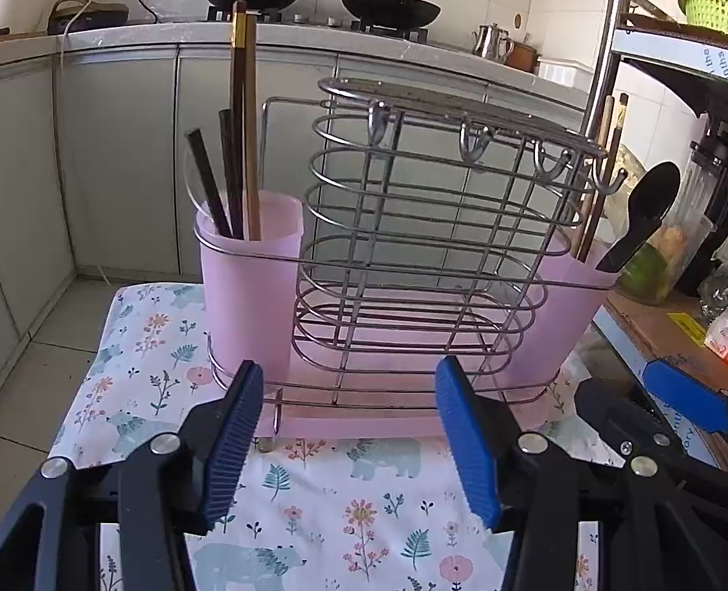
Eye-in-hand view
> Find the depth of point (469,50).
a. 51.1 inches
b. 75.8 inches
a
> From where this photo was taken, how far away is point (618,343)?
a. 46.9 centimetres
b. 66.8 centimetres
a
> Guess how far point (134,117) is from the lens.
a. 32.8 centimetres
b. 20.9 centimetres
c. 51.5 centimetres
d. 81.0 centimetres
d
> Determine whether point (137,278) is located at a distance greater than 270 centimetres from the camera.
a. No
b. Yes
a
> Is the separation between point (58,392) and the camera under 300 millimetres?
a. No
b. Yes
a
